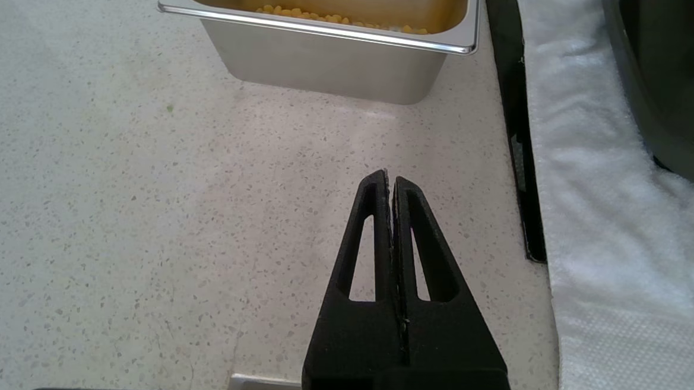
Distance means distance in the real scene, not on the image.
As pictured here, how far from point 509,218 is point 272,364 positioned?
19.4 centimetres

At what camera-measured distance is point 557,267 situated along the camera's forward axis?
0.860ft

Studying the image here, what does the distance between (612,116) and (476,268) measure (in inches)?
6.96

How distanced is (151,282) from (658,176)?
38.0cm

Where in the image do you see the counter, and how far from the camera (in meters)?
[116, 221], 0.286 meters

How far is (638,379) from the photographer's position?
231 millimetres

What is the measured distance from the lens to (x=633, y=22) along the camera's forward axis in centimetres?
30.4

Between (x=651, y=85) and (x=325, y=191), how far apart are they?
0.26 meters

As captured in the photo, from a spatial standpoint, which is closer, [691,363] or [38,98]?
[691,363]

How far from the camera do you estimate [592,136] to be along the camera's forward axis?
301 mm

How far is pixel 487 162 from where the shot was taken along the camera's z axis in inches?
11.82

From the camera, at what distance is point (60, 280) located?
0.875 feet

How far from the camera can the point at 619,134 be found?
0.998 feet

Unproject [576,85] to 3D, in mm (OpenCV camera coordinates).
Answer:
(194, -92, 325)

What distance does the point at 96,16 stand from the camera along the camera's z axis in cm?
39.7

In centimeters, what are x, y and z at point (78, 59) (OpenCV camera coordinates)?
(-25.3, -12.7, 36.4)
